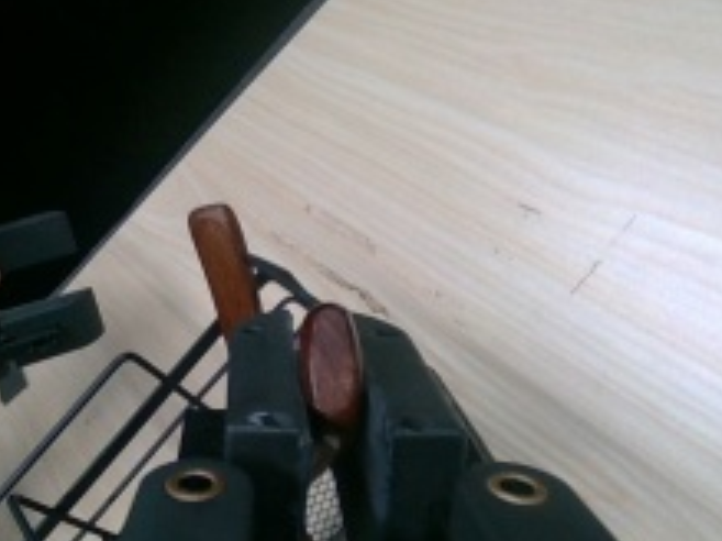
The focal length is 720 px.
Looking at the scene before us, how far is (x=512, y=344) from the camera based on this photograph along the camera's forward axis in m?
0.330

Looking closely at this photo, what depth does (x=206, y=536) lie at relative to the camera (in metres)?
0.061

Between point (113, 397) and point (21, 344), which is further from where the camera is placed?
point (113, 397)

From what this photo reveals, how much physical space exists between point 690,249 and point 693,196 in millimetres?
27

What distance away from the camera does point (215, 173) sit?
18.27 inches

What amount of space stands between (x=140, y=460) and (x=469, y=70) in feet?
0.930

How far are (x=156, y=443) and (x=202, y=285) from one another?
9.9cm

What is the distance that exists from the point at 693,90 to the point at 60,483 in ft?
1.247

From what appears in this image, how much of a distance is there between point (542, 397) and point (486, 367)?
27 mm

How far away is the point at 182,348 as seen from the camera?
15.66 inches

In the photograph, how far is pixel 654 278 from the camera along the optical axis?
324 millimetres

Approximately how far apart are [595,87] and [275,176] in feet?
0.587

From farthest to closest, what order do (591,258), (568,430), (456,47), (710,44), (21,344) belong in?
(456,47) → (710,44) → (591,258) → (568,430) → (21,344)

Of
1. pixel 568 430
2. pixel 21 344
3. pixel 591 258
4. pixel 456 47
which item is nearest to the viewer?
pixel 21 344

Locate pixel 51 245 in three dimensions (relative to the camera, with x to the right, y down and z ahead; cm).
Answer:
(-16.5, -1.4, 36.3)

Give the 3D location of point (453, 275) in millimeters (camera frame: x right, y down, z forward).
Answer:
(43, 3, 360)

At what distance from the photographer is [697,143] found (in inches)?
13.85

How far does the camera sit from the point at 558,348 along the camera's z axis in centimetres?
32.2

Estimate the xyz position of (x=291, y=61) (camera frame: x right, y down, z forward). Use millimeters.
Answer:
(-49, -142, 494)

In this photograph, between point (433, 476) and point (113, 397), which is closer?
point (433, 476)

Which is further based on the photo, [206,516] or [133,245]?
[133,245]

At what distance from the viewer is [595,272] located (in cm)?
33.5

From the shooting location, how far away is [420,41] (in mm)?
454
